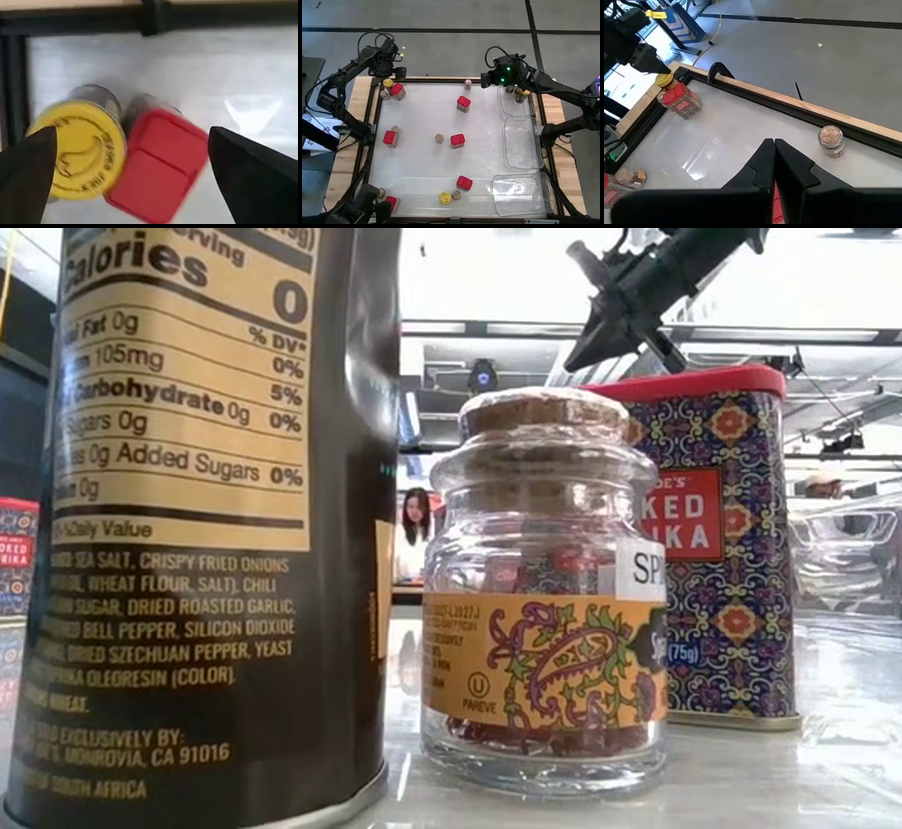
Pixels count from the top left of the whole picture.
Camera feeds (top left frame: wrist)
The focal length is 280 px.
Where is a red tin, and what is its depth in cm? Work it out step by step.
Location: (156, 166)
Endpoints: (133, 216), (183, 117)
Size in the image = √((183 − 133)² + (216 − 117)²) = 111 px
True size ≈ 6.7 cm
Depth = focal length × true size / size in the image = 280 × 6.7 / 111 = 16.9 cm
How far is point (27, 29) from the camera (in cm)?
22.7
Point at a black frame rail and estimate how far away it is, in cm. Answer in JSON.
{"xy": [15, 98], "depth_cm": 23.5}
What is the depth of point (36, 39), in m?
0.243
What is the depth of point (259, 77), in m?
0.238
